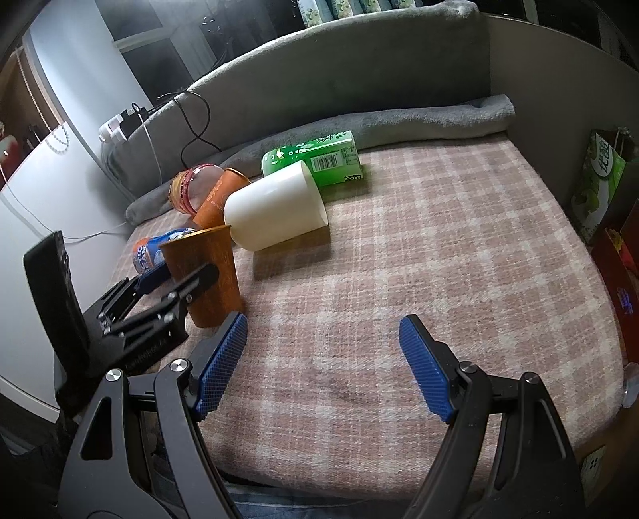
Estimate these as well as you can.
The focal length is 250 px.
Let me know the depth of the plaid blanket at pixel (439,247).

20.2 centimetres

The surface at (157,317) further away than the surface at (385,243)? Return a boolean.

False

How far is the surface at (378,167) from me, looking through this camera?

29.9 centimetres

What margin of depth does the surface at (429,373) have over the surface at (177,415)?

2.8 centimetres

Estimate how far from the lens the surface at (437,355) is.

8.0 centimetres

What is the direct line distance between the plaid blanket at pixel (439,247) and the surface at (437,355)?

14.3 centimetres

